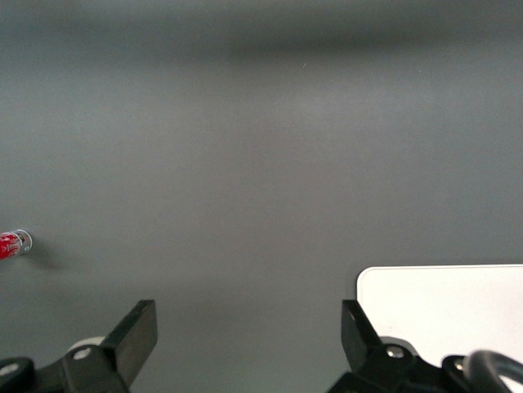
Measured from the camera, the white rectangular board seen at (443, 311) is 24.4 in away.
